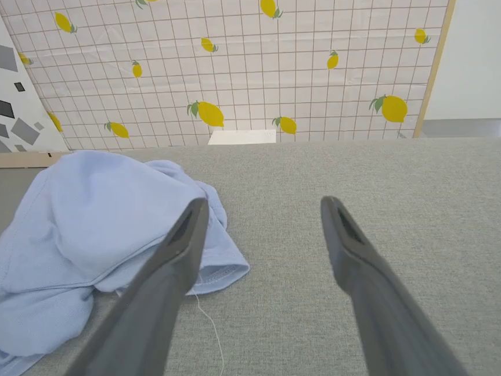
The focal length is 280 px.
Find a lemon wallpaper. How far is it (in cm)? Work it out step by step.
Pixel: (160, 64)
Opposite edges: (26, 68), (430, 68)
Apparent span = 430 - 26 = 404 px
Physical span ≈ 125.3 cm
Distance from the camera = focal length · physical span / apparent span = 280 · 125.3 / 404 = 86.8 cm
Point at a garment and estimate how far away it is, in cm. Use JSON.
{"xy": [104, 203], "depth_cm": 25.5}
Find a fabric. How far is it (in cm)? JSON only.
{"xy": [490, 215], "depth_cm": 27.7}
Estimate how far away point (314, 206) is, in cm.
31.1
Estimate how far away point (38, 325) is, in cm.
20.9
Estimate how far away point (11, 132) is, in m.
1.058
